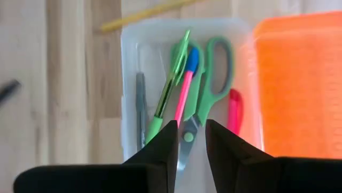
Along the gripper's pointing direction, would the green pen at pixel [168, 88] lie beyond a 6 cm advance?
yes

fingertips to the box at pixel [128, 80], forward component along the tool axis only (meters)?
about 0.097 m

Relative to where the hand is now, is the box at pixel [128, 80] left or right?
left

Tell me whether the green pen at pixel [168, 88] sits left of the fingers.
yes

